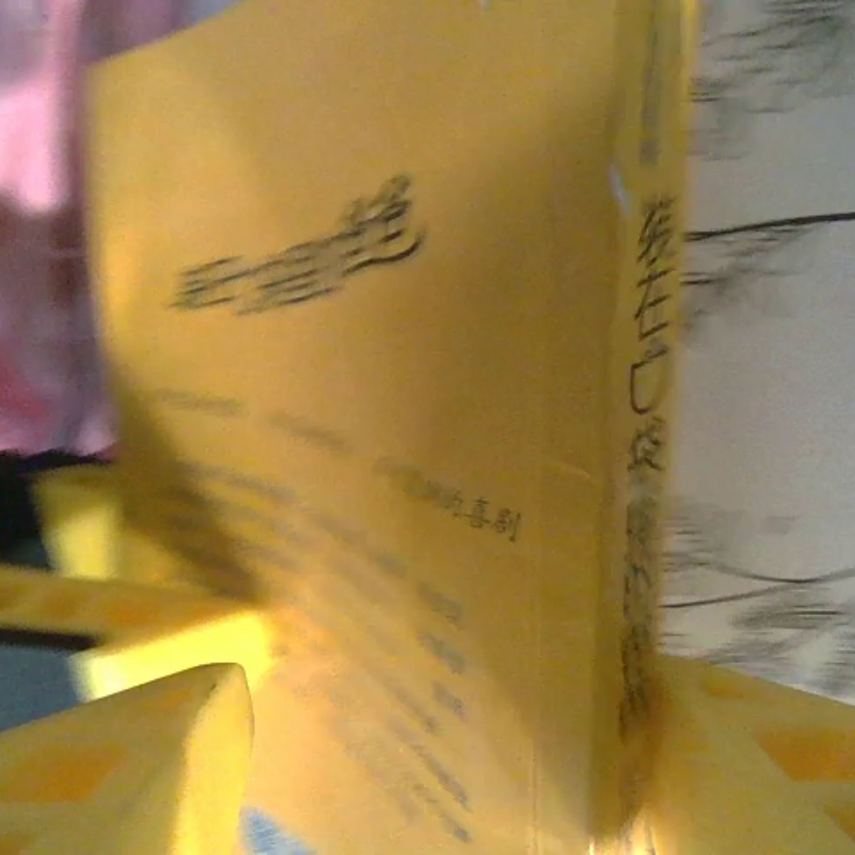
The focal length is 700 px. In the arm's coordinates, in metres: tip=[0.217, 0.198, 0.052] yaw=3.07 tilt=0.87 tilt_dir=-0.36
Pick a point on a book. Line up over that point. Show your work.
Book: at (371, 357)
Spot straight below the gripper: (519, 648)
Offset right in the image ≈ -0.037 m
Offset up in the image ≈ 0.040 m
Image right, in the arm's axes = (cos(yaw), sin(yaw)) = (cos(3.07), sin(3.07)) = (-0.997, 0.072)
Image up, in the arm's axes = (-sin(yaw), cos(yaw)) = (-0.072, -0.997)
Move = offset right * image right + offset up * image up = -0.037 * (-0.997, 0.072) + 0.040 * (-0.072, -0.997) = (0.034, -0.043) m
New position = tip + move = (0.217, 0.198) + (0.034, -0.043) = (0.251, 0.155) m
Length of the move = sqrt(0.034^2 + (-0.043)^2) = 0.055 m
Already lined up (within 0.02 m)? 0.055 >= 0.02, so no
